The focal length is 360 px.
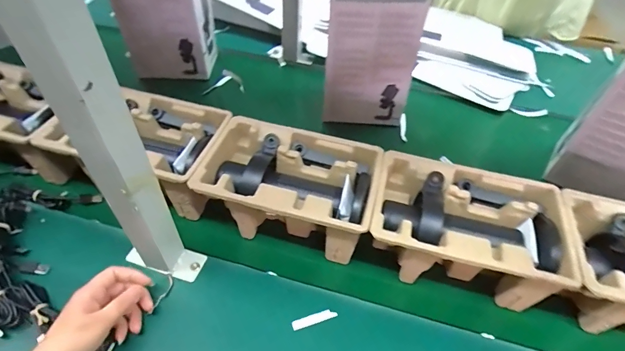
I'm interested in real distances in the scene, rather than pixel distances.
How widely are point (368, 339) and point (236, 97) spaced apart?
22.12 inches

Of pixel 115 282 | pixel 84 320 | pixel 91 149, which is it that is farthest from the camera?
pixel 115 282

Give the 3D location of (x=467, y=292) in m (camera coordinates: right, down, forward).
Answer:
(0.210, 0.159, 0.486)

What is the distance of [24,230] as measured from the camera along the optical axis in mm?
499

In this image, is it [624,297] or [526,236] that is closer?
[624,297]

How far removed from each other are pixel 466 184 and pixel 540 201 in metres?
0.09

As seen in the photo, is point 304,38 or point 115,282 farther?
point 304,38

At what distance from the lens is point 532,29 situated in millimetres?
910

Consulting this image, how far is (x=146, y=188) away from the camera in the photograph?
0.36 meters

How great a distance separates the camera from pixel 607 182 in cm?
53.8

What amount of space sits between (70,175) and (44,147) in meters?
0.09

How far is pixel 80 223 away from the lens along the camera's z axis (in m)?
0.51

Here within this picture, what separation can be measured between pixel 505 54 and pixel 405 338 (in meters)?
0.69

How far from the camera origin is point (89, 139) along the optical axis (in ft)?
0.98

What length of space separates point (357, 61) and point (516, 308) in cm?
41.8

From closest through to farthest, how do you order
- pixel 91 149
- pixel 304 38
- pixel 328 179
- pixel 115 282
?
pixel 91 149 → pixel 115 282 → pixel 328 179 → pixel 304 38

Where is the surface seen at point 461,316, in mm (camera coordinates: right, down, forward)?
(207, 196, 496)

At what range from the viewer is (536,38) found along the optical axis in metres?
0.94

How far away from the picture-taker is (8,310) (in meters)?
0.41

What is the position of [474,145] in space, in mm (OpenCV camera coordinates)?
(358, -65, 789)

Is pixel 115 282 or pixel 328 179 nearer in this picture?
pixel 115 282

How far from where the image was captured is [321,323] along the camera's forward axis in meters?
0.43

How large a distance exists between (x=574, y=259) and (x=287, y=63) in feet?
2.13
